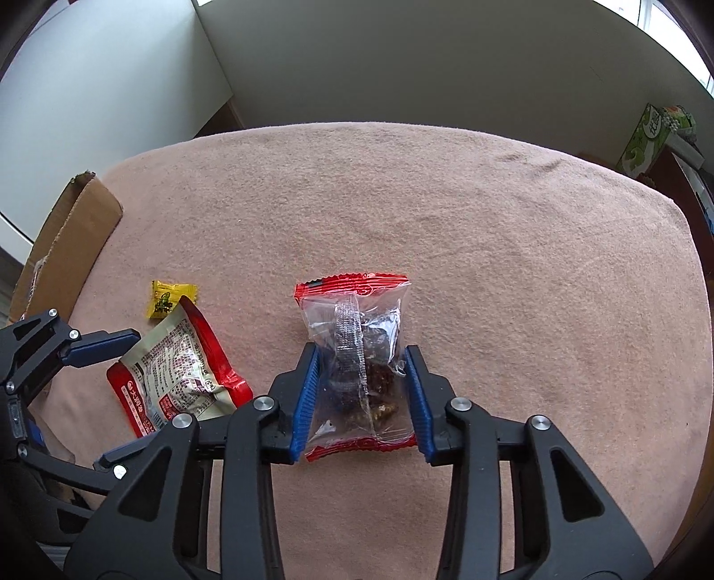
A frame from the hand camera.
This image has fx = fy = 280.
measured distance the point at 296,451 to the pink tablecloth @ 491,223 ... 15cm
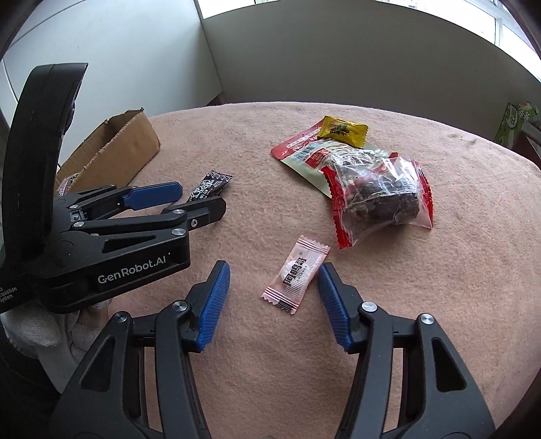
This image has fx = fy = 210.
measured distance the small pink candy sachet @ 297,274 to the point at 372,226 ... 5cm
